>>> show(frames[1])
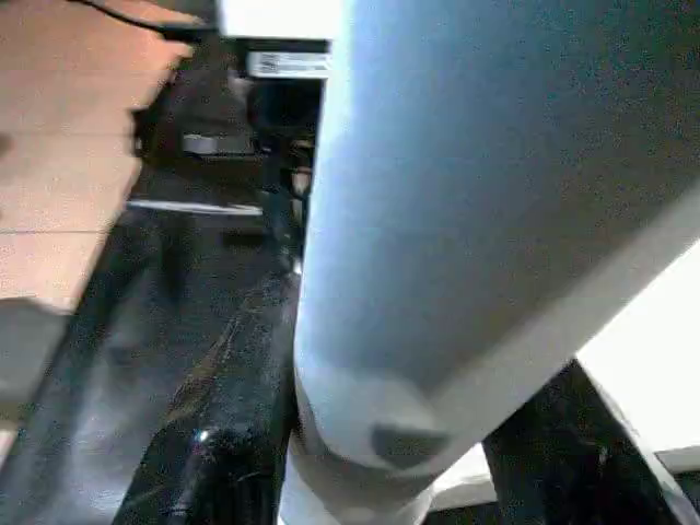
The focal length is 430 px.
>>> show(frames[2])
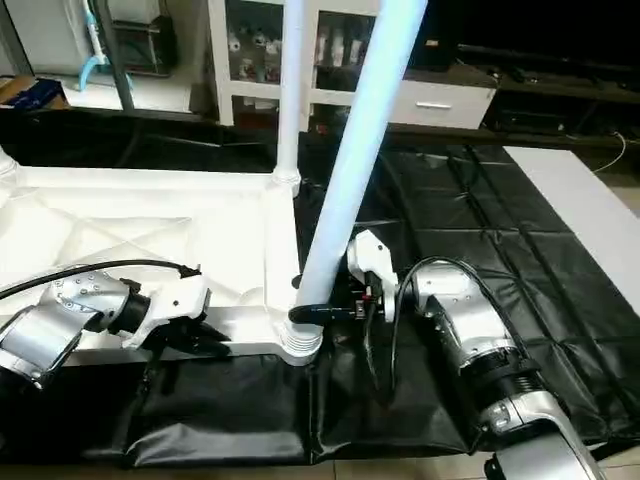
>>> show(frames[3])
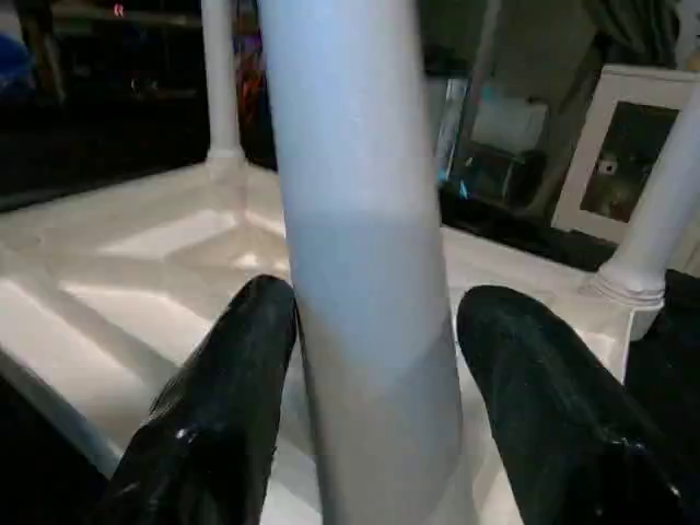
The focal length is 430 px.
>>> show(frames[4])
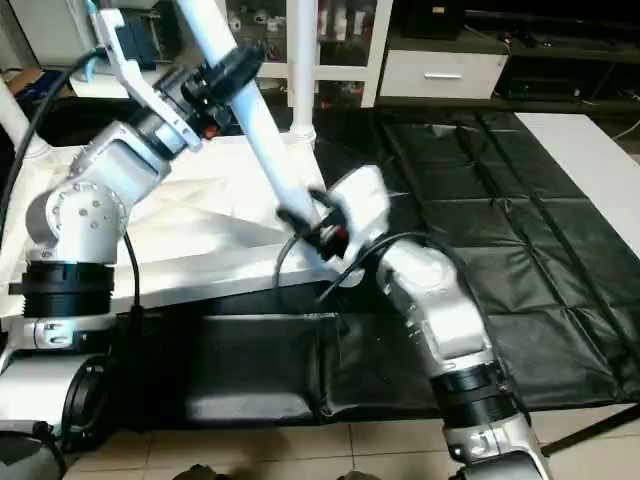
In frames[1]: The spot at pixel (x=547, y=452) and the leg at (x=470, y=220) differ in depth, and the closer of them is the leg at (x=470, y=220).
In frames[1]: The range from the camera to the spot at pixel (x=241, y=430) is 6 cm.
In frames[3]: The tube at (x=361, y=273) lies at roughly 8 cm from the camera.
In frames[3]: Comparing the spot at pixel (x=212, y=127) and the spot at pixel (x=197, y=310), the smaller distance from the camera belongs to the spot at pixel (x=197, y=310).
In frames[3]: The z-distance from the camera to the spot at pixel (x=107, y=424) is 25 cm.
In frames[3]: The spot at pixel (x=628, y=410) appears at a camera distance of 6 cm.
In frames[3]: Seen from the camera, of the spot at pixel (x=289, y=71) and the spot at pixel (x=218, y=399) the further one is the spot at pixel (x=289, y=71).
